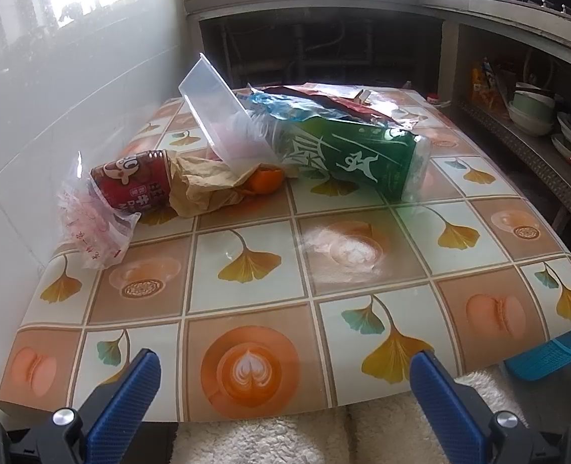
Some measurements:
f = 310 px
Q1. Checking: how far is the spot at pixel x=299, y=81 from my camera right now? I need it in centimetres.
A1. 161.1 centimeters

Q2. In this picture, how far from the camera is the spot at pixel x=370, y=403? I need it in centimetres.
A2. 19.4 centimeters

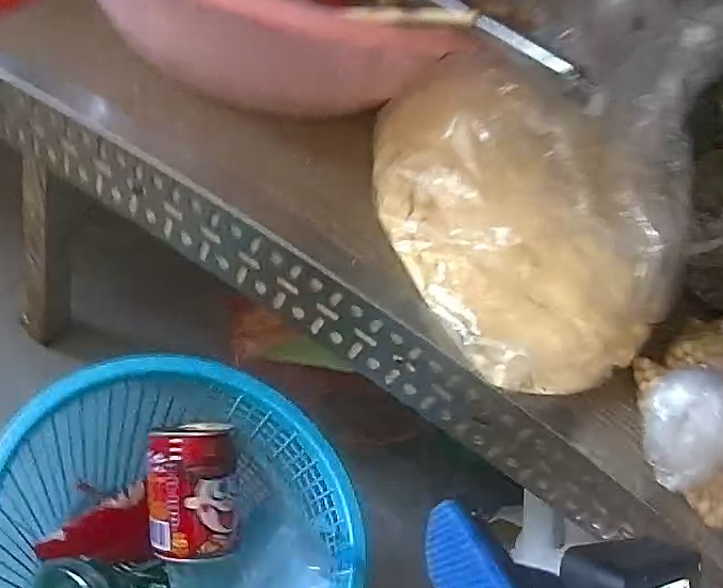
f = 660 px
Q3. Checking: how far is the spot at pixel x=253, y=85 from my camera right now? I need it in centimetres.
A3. 33.7 centimeters

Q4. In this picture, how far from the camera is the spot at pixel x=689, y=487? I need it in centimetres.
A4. 33.8 centimeters

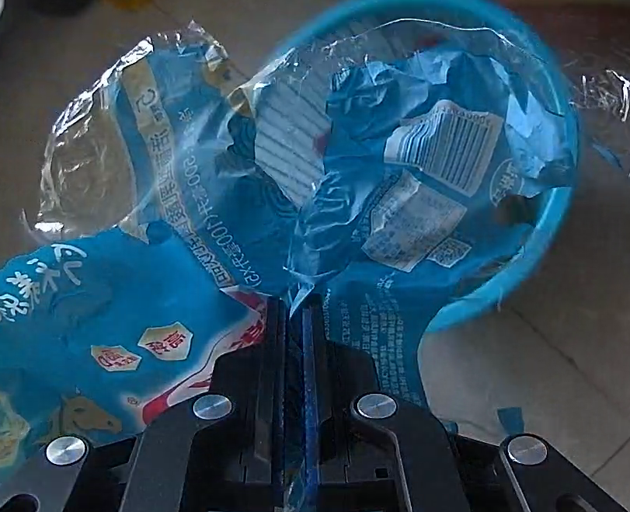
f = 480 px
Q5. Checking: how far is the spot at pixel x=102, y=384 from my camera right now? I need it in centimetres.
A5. 11.5 centimeters

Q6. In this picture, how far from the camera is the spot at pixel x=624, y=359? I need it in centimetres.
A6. 39.4 centimeters

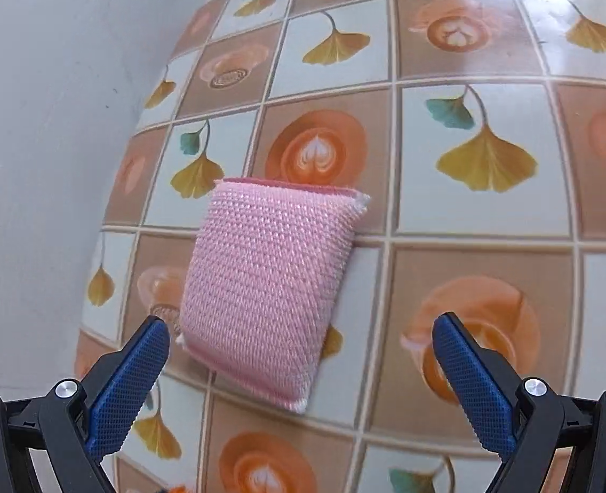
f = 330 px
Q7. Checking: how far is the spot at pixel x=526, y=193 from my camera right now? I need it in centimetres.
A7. 13.3 centimeters

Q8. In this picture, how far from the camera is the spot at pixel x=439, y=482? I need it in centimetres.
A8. 11.9 centimeters

